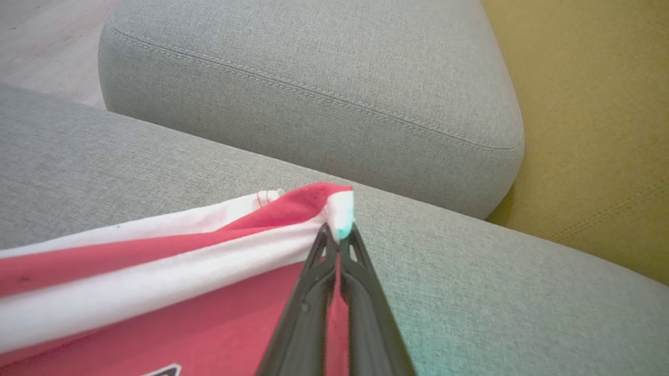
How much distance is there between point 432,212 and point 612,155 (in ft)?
0.829

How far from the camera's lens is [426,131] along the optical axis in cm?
29.4

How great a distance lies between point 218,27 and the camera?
11.20 inches

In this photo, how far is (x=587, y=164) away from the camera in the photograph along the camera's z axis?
30.0 centimetres

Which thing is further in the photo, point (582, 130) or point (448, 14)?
point (448, 14)

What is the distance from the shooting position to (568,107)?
33.7 cm

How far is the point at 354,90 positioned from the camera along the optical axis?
285mm

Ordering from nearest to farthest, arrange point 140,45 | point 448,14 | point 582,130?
1. point 140,45
2. point 582,130
3. point 448,14

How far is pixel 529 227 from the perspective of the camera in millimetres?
359

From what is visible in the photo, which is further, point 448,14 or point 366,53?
point 448,14

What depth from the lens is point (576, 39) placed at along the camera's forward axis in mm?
349

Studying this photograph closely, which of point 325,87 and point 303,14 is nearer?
point 325,87

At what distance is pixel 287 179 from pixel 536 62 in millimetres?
491

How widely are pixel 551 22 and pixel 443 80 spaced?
0.284 m

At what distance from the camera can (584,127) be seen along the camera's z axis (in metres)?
0.310

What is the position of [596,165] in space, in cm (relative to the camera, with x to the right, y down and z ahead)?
(30.4, -5.0, 28.9)

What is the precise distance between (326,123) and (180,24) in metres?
0.199

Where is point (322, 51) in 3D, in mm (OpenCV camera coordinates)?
(-15, -180, 293)

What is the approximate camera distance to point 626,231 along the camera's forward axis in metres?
0.276

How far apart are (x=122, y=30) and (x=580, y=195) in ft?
1.885

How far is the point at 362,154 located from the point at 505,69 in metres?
0.309

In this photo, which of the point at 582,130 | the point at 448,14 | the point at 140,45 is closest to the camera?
the point at 140,45

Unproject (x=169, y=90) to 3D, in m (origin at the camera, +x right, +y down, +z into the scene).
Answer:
(-0.190, -0.136, 0.290)
